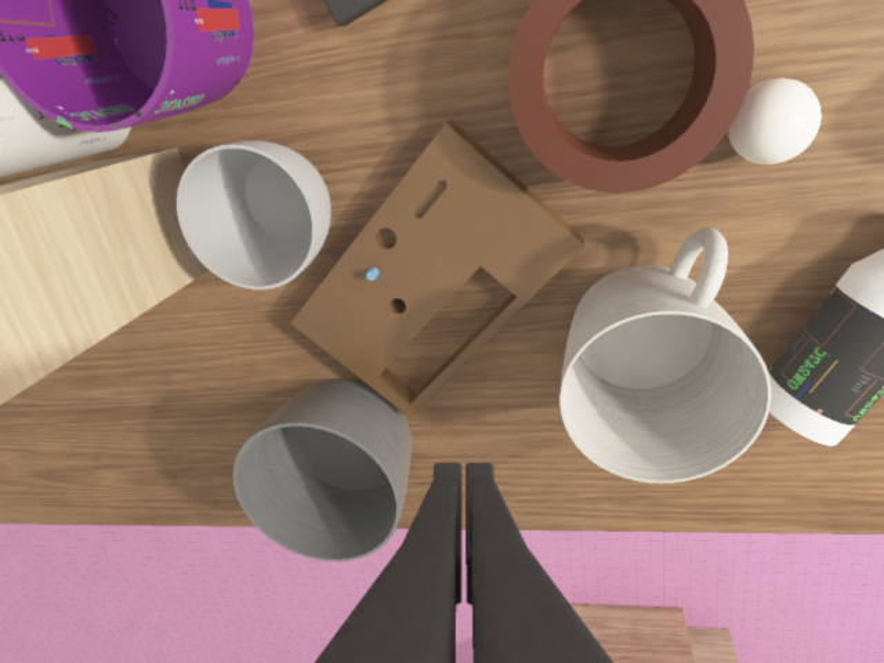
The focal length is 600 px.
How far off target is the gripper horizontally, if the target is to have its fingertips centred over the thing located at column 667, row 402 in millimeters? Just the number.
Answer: 99
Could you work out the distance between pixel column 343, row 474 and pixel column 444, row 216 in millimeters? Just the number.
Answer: 221
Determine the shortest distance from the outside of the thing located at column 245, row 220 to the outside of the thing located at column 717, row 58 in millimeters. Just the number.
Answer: 112
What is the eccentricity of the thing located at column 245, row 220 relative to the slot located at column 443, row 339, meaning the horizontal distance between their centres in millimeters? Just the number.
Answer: 131
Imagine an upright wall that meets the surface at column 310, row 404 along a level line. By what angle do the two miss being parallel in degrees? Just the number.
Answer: 6
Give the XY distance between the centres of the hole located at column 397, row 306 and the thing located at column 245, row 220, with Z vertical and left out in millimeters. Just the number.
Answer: 96
